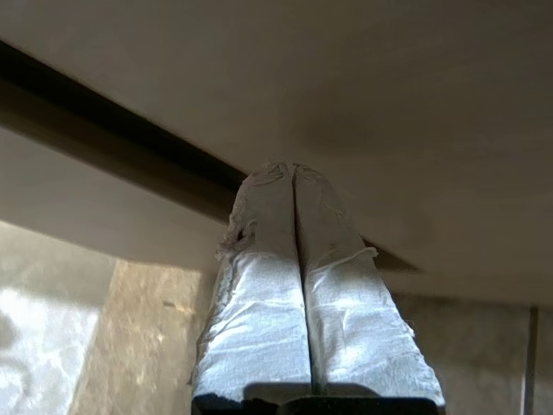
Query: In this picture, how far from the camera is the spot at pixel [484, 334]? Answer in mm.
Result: 275mm
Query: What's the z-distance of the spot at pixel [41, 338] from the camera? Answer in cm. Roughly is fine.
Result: 57cm
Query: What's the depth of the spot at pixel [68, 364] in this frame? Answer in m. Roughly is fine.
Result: 0.59m
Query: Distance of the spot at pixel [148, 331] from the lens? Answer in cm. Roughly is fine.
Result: 52cm
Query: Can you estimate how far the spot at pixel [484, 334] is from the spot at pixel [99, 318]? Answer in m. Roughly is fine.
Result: 0.51m
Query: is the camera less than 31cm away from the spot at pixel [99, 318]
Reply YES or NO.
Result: NO
